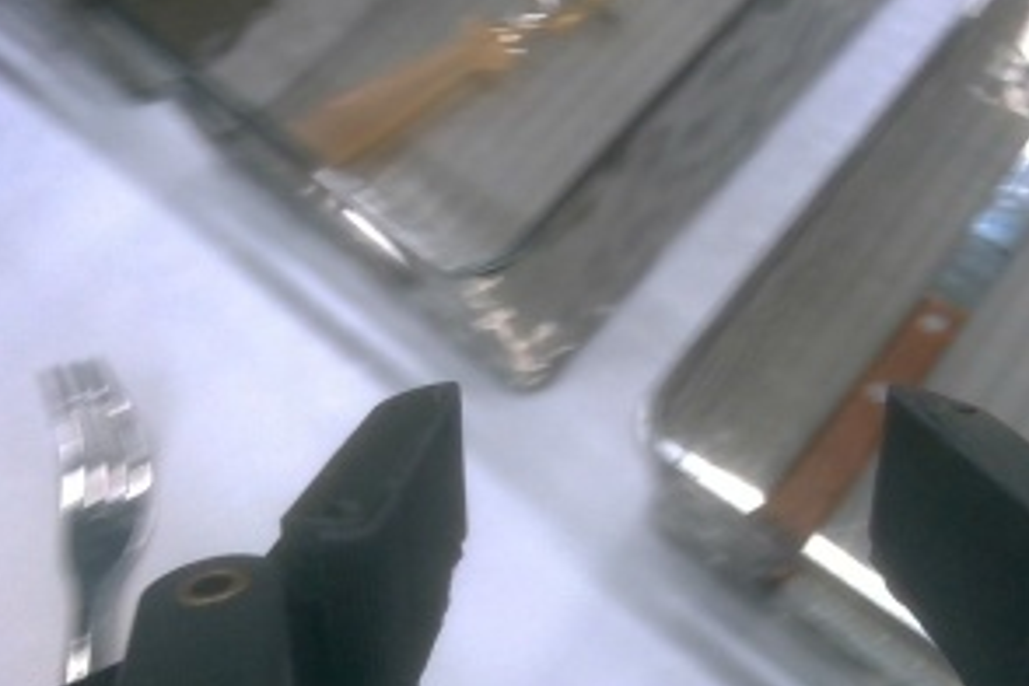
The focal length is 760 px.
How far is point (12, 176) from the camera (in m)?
0.265
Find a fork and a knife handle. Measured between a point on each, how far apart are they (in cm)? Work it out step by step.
Fork: at (103, 481), depth ≈ 22.4 cm
Knife handle: at (362, 120), depth ≈ 25.3 cm
Difference across the image ≈ 13.5 cm
Depth difference = 25.3 - 22.4 = 2.9 cm
Total distance = sqrt(difference across the image^2 + depth difference^2) = sqrt(13.5^2 + 2.9^2) = 13.8 cm
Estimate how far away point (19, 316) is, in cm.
24.5
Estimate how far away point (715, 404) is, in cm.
22.2
